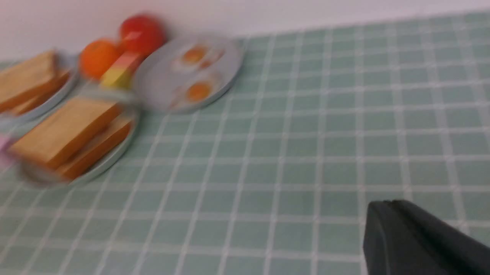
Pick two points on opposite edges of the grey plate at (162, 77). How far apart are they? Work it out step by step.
Physical size ≈ 19.1 cm
Opposite edges: (141, 102), (236, 44)
Apparent size = √((236 − 141)² + (102 − 44)²) = 111 px
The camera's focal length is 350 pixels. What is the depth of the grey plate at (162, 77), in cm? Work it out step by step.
Distance = focal length × physical size / apparent size = 350 × 19.1 / 111 = 60.2 cm
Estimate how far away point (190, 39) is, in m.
0.643
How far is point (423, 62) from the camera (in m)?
0.503
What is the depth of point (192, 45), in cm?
63.9
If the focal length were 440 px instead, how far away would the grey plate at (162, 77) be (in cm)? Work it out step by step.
Distance = focal length × physical size / apparent size = 440 × 19.1 / 111 = 75.7 cm
